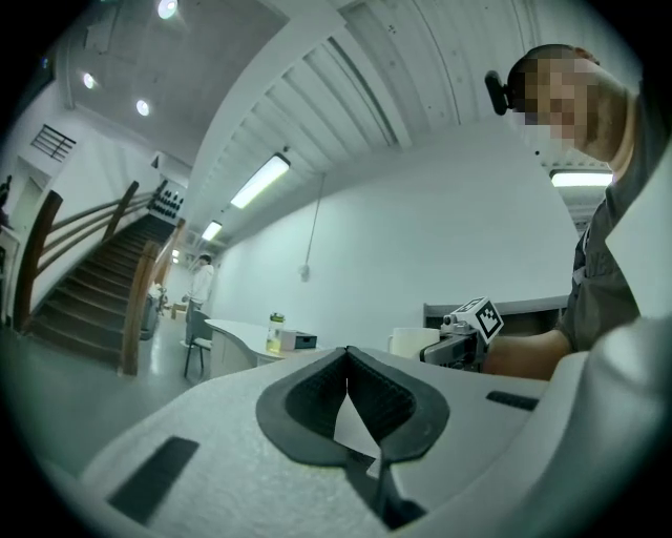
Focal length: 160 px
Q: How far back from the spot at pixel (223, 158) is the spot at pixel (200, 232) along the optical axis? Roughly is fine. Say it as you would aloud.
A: six feet
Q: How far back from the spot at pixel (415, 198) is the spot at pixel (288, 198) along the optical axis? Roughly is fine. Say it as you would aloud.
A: four feet
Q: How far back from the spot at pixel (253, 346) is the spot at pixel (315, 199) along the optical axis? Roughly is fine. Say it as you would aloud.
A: three feet
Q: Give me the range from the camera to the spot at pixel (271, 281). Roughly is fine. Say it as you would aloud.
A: six feet
